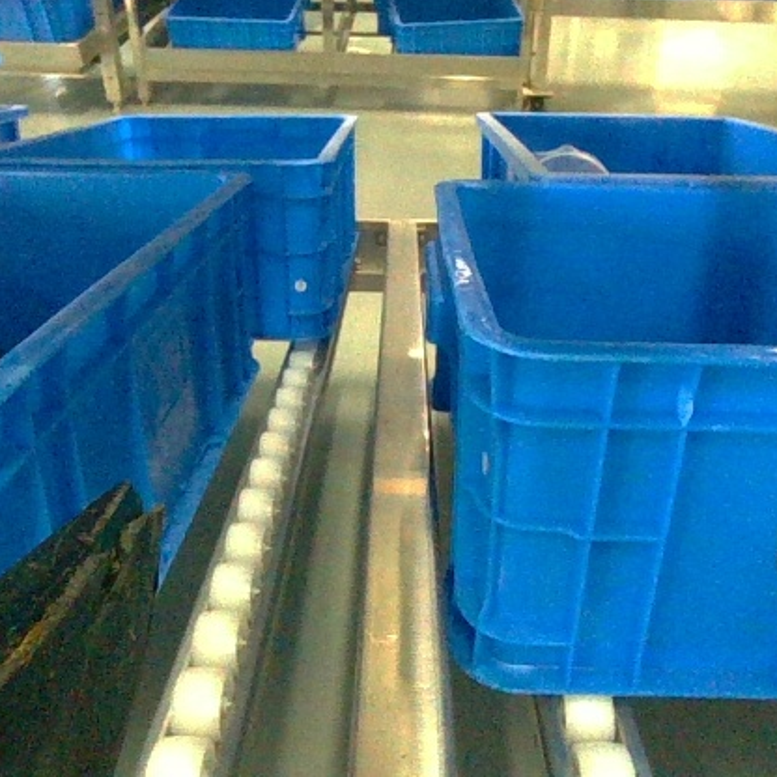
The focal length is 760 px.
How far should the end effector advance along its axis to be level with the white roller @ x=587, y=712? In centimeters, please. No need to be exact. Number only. 12
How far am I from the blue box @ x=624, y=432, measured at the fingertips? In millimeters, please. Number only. 185
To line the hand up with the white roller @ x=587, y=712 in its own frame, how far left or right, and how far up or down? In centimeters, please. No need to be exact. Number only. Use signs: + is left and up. -7, -23
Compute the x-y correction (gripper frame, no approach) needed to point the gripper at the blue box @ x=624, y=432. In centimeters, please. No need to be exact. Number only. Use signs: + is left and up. -7, -10
